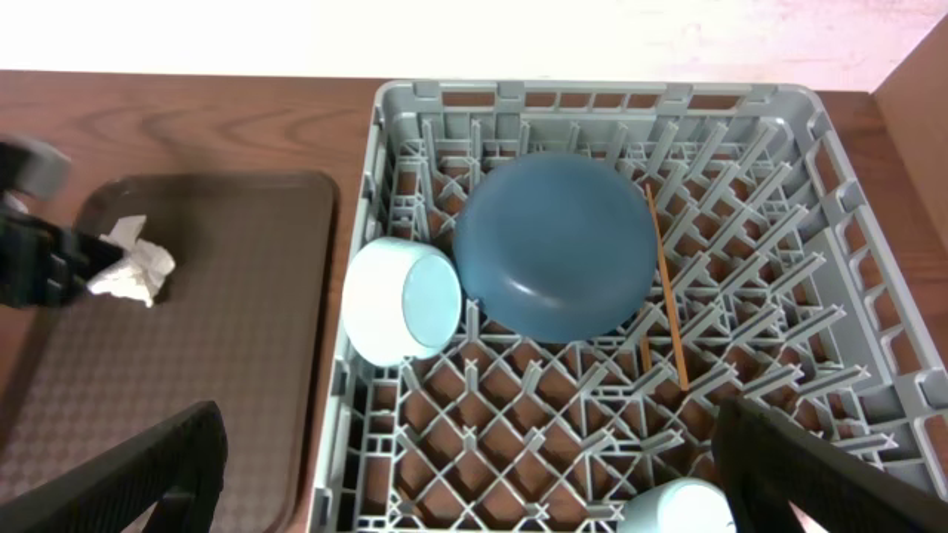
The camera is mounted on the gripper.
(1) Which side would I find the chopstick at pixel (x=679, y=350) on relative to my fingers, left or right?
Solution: Right.
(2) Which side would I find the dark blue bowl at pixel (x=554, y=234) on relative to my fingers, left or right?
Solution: Right.
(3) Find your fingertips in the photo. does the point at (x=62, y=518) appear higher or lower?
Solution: Lower.
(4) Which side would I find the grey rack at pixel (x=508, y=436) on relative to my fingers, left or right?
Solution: Right.
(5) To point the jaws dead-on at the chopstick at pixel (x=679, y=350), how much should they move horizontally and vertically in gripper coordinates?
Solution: Right by 7.9 inches, down by 7.8 inches.
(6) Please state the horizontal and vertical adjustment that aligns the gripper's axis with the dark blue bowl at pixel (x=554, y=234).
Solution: Right by 2.9 inches, down by 3.3 inches.
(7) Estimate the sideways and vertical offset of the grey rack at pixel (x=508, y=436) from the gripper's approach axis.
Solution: Right by 1.4 inches, down by 10.3 inches.
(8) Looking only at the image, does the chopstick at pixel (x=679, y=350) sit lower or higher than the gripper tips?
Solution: Higher.
